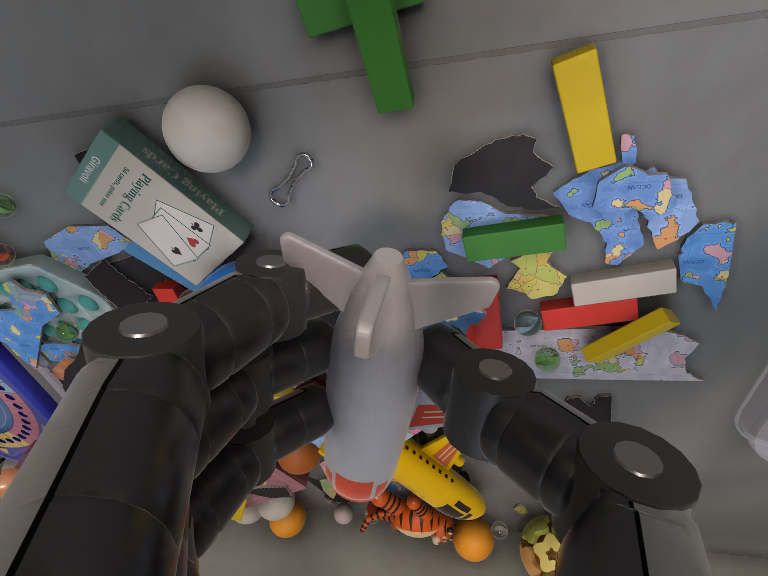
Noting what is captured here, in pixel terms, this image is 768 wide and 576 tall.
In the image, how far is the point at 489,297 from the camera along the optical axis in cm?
9.6

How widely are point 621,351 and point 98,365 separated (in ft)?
0.917

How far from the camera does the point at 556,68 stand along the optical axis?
0.190 metres

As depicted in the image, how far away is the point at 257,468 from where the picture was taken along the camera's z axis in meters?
0.117

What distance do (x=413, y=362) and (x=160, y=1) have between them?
20.5 cm

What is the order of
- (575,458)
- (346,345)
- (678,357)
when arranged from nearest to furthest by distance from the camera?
(575,458) → (346,345) → (678,357)

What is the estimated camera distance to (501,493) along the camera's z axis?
43.6 cm

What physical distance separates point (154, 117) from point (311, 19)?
10.8 cm

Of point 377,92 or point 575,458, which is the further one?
point 377,92

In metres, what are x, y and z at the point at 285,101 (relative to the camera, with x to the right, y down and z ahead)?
(-0.048, -0.091, 0.229)

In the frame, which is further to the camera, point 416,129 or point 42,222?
point 42,222

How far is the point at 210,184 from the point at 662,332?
271 millimetres

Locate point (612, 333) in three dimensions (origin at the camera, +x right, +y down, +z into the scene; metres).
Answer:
(0.132, 0.026, 0.270)

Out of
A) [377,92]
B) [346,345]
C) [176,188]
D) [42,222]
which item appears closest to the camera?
[346,345]

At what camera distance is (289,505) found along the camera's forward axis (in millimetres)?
478

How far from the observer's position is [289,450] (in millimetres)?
129

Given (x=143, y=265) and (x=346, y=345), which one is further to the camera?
(x=143, y=265)

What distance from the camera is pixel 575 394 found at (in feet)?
1.078

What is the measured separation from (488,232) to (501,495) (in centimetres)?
30.1

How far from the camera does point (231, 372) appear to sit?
87 millimetres

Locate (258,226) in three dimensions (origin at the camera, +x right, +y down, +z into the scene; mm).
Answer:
(-76, -37, 283)

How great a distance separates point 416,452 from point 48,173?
1.035 feet

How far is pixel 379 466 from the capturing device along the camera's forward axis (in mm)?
150
